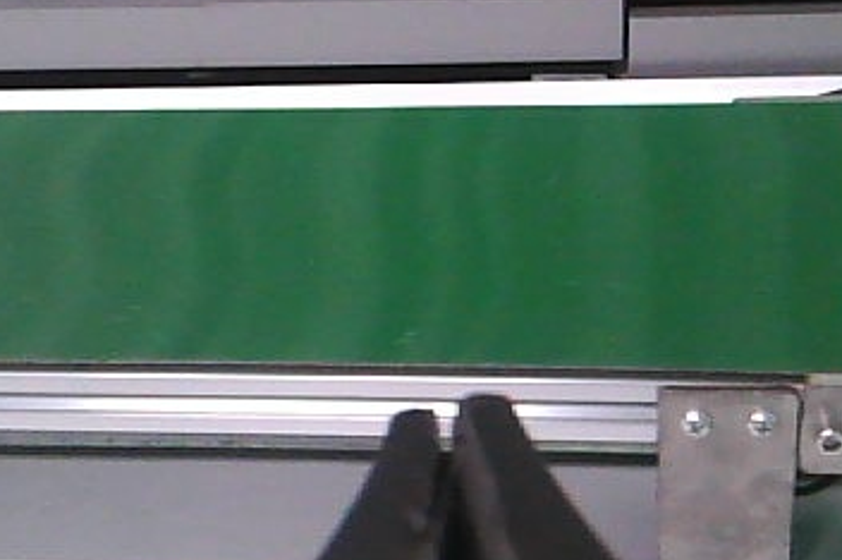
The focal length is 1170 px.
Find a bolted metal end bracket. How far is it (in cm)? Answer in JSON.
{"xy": [725, 443], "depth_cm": 29.2}
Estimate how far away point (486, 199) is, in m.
0.37
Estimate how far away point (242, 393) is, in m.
0.30
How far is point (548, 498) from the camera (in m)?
0.09
